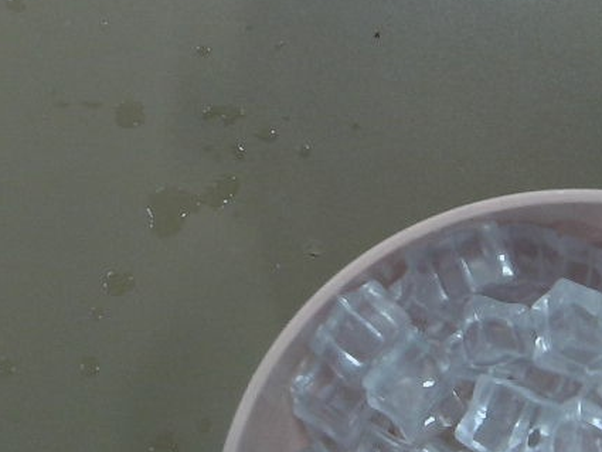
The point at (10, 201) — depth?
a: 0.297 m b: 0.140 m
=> a
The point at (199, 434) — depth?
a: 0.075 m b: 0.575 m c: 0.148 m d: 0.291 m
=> d
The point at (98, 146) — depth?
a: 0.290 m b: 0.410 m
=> a
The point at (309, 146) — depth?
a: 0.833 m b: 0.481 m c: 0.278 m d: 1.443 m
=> c
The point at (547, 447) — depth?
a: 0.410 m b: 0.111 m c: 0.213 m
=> c
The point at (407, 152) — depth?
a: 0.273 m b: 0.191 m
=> a
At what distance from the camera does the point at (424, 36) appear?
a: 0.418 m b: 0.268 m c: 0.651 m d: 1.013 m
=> b
